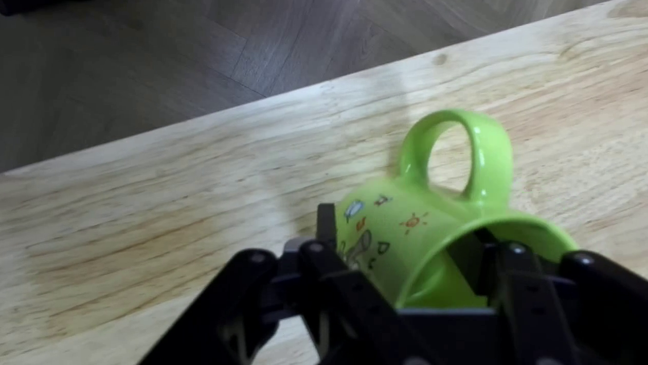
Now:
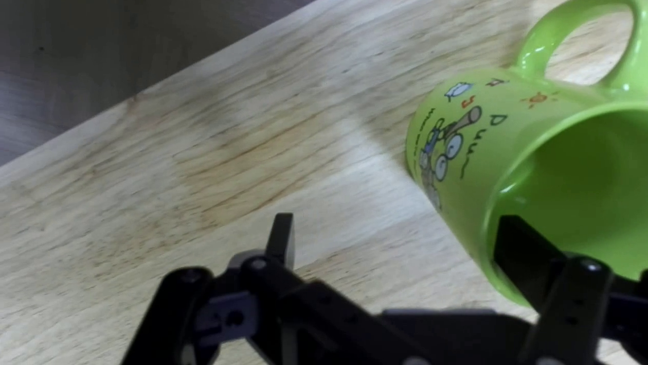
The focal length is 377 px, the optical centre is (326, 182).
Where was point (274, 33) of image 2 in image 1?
[170, 135]
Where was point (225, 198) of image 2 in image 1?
[82, 302]
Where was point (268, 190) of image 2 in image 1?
[137, 296]
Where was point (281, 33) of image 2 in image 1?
[177, 136]
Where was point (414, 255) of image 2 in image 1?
out of view
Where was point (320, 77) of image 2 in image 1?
[213, 183]
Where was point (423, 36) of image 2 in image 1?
[319, 158]
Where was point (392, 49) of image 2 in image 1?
[288, 166]
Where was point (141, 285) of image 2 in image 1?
out of view
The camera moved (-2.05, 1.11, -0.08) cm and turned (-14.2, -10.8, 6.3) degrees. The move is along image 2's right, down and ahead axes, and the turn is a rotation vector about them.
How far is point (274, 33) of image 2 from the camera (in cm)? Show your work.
In image 1: (170, 135)
Lens distortion: small
Corrected for the turn = (170, 135) rotated by (14.2, 10.8, -6.3) degrees = (233, 55)
Parallax in x = 233 − 274 = -41 px
Pixels from centre = 233 − 326 = -93 px
Depth = (focal length × move right − pixels from centre × move ahead) / parallax = (377 × (-2.05) − (-93) × (-0.08)) / (-41) = (-772.85 − 7.44) / (-41) = -780.29 / (-41) = 19.0 cm
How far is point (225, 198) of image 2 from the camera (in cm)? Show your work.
In image 1: (82, 302)
Lens distortion: small
Corrected for the turn = (82, 302) rotated by (14.2, 10.8, -6.3) degrees = (189, 217)
Parallax in x = 189 − 225 = -36 px
Pixels from centre = 189 − 326 = -137 px
Depth = (focal length × move right − pixels from centre × move ahead) / parallax = (377 × (-2.05) − (-137) × (-0.08)) / (-36) = (-772.85 − 10.96) / (-36) = -783.81 / (-36) = 21.8 cm
